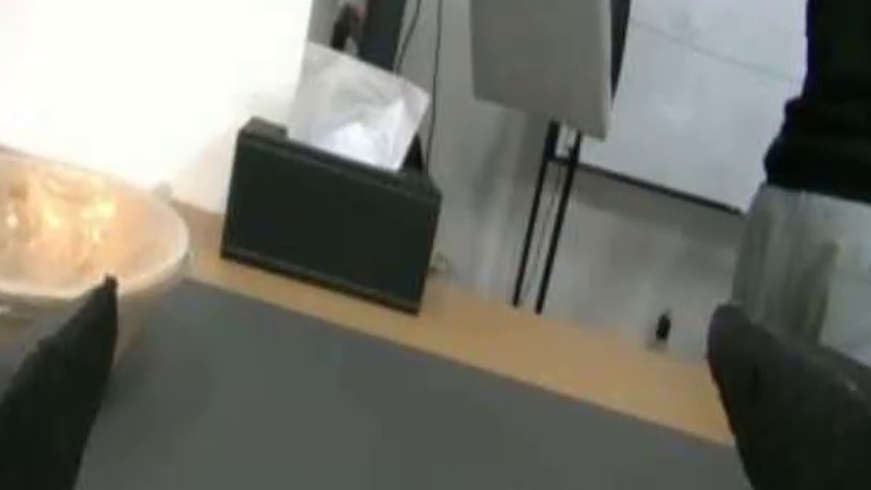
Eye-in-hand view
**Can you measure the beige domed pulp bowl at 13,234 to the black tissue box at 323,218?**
29.7 cm

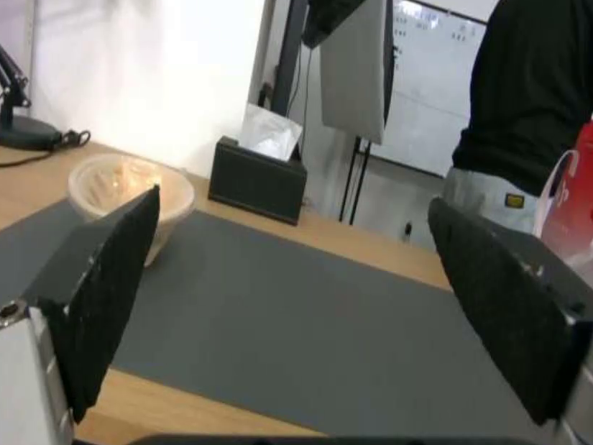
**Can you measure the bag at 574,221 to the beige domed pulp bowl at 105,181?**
65.9 cm

